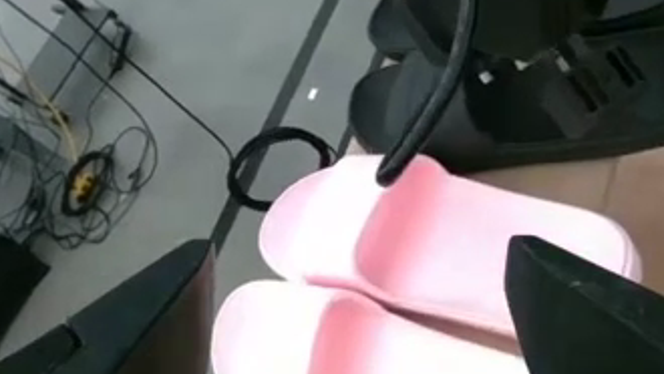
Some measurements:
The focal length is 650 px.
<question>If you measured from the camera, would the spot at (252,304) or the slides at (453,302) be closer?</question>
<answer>The slides at (453,302).</answer>
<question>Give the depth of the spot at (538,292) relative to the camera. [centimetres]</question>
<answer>9.6 cm.</answer>
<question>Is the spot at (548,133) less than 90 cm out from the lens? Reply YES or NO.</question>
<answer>YES.</answer>
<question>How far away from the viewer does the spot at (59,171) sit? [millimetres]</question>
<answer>2647 mm.</answer>
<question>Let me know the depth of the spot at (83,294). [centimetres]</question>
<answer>222.9 cm.</answer>
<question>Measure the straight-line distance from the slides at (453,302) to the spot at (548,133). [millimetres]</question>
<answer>120 mm.</answer>
